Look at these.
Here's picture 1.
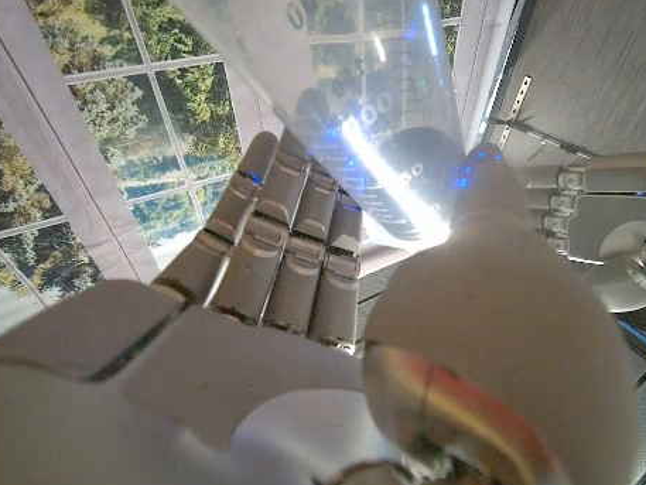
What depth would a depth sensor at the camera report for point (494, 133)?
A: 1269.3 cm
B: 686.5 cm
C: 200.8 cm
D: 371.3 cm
C

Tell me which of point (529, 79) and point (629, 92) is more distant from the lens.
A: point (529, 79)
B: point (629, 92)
A

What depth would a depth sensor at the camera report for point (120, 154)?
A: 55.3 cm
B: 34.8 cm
A

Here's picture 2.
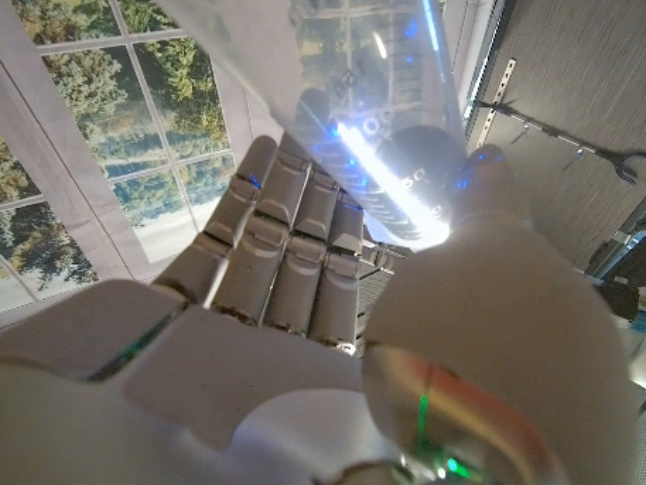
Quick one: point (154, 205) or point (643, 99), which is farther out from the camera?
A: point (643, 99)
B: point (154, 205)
A

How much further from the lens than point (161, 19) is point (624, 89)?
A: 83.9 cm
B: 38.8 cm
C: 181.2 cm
A

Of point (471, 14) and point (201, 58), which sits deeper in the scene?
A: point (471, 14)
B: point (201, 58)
A

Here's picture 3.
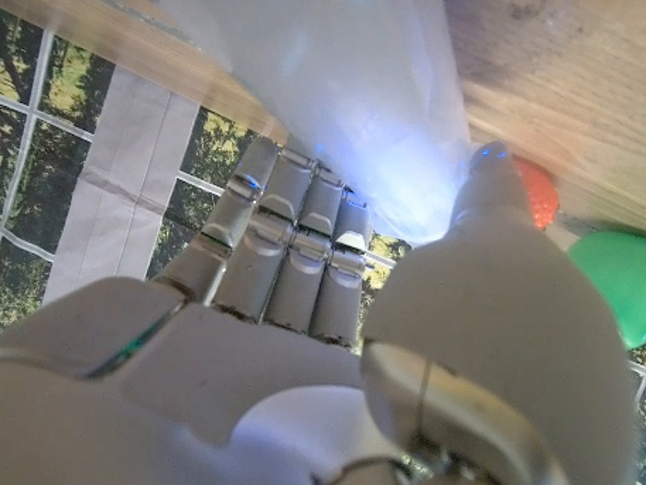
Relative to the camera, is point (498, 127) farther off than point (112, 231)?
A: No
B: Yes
A

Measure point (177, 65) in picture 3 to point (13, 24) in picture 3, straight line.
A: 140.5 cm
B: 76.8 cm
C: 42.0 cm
C

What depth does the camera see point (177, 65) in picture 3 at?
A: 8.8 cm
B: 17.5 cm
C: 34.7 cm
C

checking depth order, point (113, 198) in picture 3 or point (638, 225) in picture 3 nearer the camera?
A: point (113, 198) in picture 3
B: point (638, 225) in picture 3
B

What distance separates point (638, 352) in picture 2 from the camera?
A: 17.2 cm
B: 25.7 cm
B

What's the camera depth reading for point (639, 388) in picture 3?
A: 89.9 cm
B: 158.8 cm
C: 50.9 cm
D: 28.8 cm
C

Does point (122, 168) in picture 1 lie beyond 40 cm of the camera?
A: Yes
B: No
A

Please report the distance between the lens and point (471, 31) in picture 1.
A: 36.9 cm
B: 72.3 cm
B

